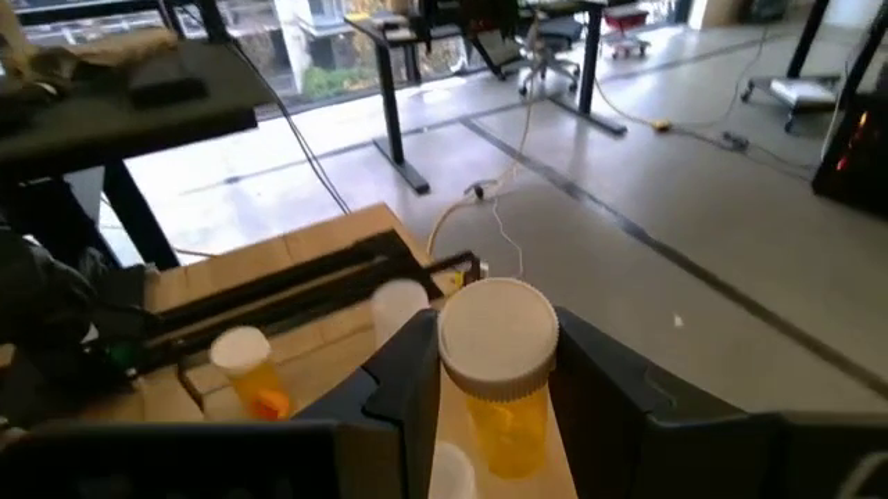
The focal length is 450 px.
Q: Ignore everything else; how wide is the white cap at (497, 319) (metres)? Digits only.
A: 0.024
Q: distance camera the white cap at (497, 319)
Answer in metres. Digits only.
A: 0.093
